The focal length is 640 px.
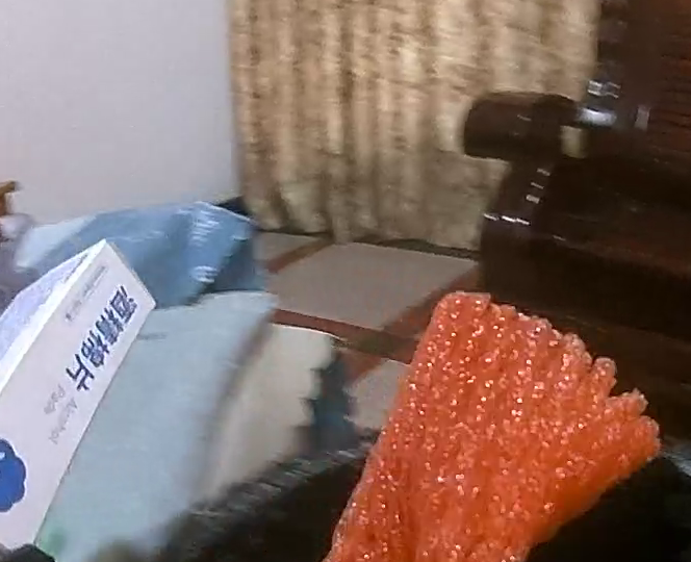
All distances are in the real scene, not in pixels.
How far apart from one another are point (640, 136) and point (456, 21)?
803 millimetres

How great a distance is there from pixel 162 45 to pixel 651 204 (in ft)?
6.038

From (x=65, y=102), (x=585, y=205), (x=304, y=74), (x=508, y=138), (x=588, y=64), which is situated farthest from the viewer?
(x=304, y=74)

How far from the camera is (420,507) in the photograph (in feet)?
0.368

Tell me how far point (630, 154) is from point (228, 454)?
1.441m

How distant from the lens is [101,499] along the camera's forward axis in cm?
33.4

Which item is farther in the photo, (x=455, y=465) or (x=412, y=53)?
(x=412, y=53)

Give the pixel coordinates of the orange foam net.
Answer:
[469, 508]

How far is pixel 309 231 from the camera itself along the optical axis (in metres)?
2.612

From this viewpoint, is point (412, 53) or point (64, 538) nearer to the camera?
point (64, 538)

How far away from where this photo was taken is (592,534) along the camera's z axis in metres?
0.297

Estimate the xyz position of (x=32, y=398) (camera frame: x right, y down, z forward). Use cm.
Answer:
(-8.4, 2.6, 15.5)

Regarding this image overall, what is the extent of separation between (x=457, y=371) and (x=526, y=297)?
1.159 metres

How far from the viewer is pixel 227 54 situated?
256.7 centimetres

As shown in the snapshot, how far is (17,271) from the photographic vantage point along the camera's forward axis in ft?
2.676

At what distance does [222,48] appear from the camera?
8.336 feet

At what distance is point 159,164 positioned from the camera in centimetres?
240.7

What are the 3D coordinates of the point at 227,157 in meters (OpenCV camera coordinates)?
(-0.508, -0.540, 2.682)
